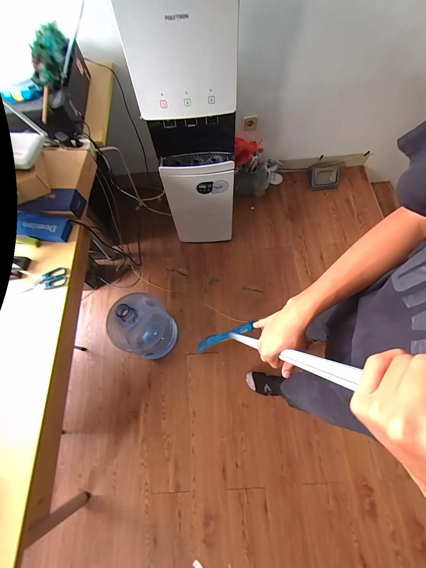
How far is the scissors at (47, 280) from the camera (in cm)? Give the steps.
Edge pixels: (21, 291), (68, 276)
Real size parallel to the image plane ≈ 14.7 cm
Size in pixels = √((68 − 21)² + (291 − 276)²) = 49 px
Focal length ≈ 260 px
Depth = focal length × real size / size in pixels = 260 × 14.7 / 49 = 78.0 cm
